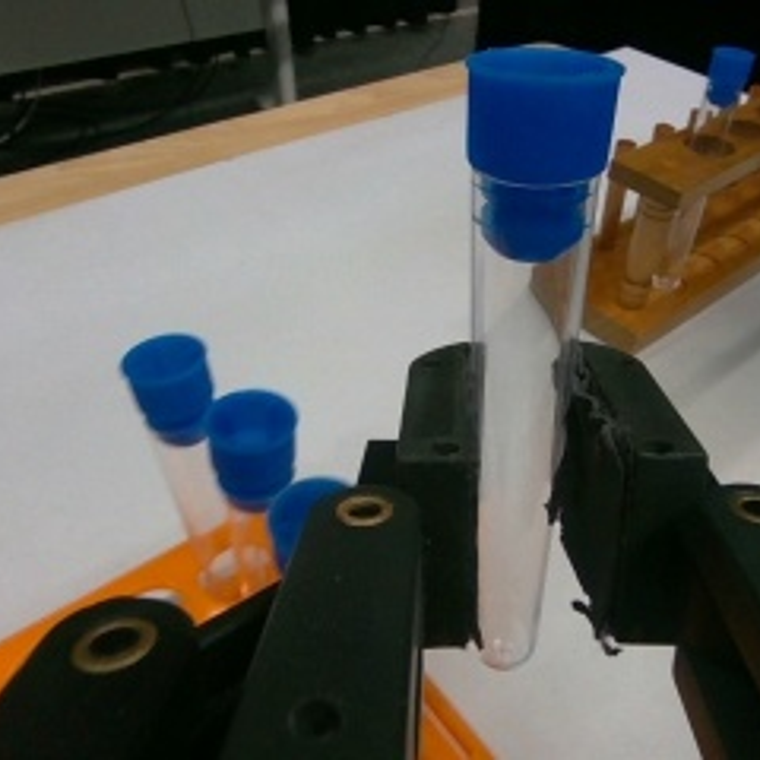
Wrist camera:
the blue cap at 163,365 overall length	2 centimeters
